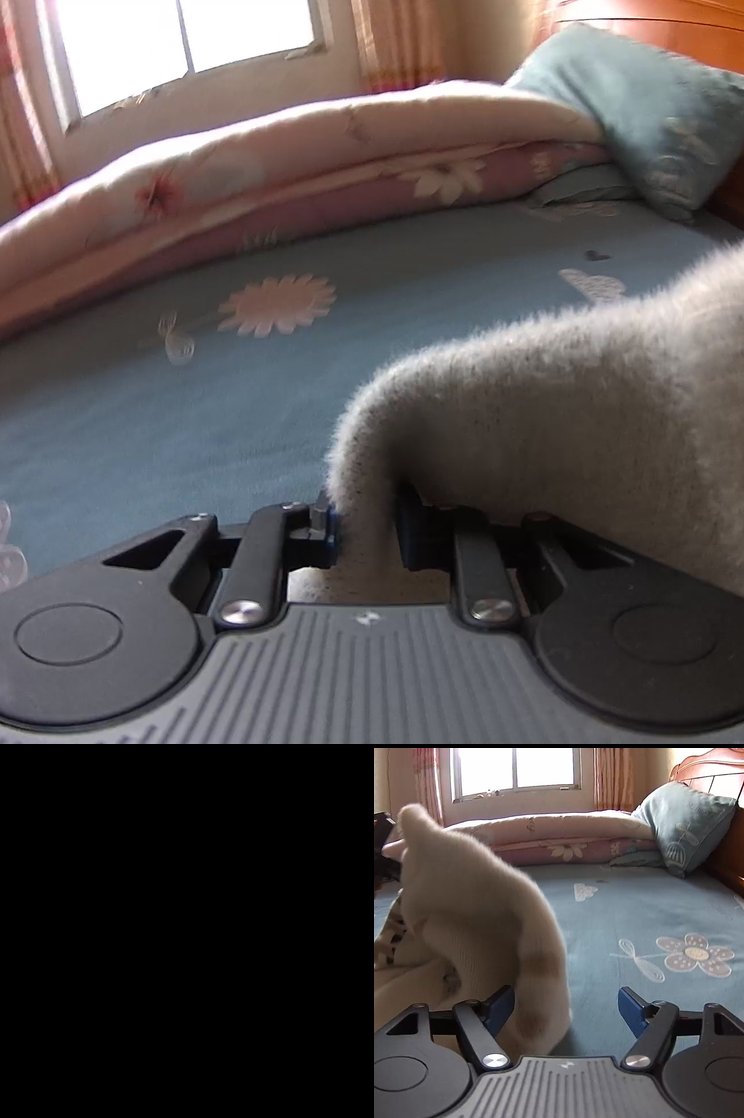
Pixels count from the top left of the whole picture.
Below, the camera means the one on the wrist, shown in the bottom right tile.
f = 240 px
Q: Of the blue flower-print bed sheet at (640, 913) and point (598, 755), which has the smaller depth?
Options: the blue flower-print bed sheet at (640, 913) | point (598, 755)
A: the blue flower-print bed sheet at (640, 913)
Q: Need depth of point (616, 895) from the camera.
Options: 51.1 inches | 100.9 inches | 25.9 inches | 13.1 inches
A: 25.9 inches
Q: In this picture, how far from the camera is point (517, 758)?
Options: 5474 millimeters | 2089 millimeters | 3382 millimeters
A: 2089 millimeters
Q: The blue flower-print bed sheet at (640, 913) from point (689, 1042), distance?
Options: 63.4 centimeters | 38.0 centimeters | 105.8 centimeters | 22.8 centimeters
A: 38.0 centimeters
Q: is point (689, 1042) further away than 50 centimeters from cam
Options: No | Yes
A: No
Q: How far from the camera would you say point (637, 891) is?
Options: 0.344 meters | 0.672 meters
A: 0.672 meters
